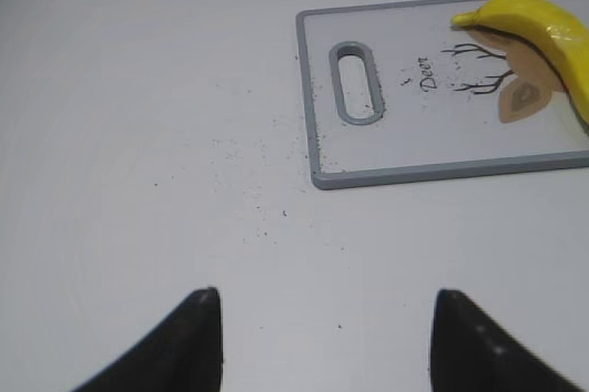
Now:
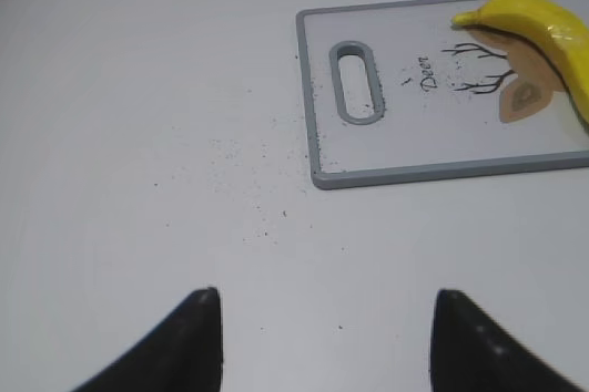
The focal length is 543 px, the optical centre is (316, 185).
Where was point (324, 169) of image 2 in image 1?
[324, 170]
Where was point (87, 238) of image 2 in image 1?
[87, 238]
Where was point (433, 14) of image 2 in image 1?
[432, 15]
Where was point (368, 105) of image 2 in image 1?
[368, 106]
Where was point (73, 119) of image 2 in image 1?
[74, 119]
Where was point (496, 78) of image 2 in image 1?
[495, 78]
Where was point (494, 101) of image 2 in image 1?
[493, 101]
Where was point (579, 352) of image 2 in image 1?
[578, 352]
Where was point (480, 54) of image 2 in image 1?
[480, 55]
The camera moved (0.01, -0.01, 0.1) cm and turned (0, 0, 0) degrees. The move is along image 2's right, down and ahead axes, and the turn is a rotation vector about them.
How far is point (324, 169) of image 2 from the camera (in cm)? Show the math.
In image 1: (324, 170)
Lens distortion: small
Without the rotation = (324, 170) rotated by (0, 0, 0) degrees = (324, 170)
Disparity in y = 170 − 169 = 1 px, too small to triangulate
Depth ≈ 42.4 cm
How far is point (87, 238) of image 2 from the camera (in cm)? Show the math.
In image 1: (87, 238)
Lens distortion: small
Without the rotation = (87, 238) rotated by (0, 0, 0) degrees = (87, 238)
Disparity in x = 87 − 87 = 0 px, too small to triangulate
Depth ≈ 40.6 cm
